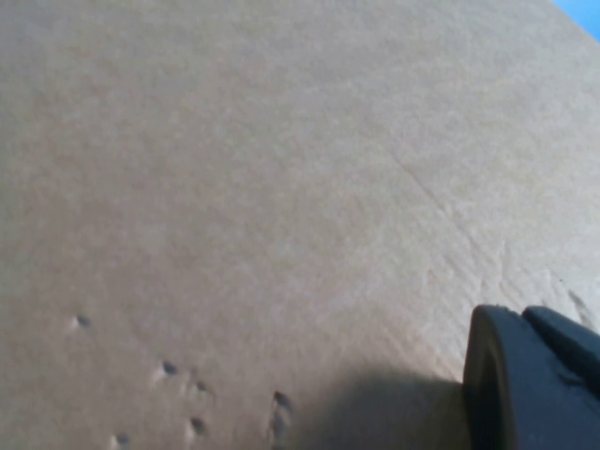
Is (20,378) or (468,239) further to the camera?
(468,239)

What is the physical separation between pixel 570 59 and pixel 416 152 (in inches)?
4.74

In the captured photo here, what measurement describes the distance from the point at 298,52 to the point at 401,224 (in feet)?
0.224

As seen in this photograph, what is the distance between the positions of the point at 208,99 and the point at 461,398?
97mm

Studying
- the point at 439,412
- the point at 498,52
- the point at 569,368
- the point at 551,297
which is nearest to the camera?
the point at 569,368

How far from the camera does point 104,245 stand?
115 millimetres

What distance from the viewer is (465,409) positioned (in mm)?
119

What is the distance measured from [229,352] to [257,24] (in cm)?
11.5

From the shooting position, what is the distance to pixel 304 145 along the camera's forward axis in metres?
0.155

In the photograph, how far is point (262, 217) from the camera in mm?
134

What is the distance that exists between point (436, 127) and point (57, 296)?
0.415 feet

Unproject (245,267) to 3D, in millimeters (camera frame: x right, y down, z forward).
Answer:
(-11, 8, 123)

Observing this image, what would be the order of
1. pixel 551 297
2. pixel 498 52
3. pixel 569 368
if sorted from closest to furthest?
pixel 569 368, pixel 551 297, pixel 498 52

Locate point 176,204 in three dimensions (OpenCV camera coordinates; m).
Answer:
(-0.026, -0.006, 0.127)

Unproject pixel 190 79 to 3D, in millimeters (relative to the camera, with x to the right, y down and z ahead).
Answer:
(-28, -42, 155)

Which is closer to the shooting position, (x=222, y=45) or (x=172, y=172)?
(x=172, y=172)

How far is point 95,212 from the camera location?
119 mm

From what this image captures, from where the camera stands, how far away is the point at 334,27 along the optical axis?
0.197 metres

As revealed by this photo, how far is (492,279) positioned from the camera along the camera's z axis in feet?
0.492

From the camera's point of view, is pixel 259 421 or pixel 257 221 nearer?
pixel 259 421

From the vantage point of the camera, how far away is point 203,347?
0.357 feet

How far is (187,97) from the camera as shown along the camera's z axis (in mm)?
150

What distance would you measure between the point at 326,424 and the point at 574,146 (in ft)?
0.493
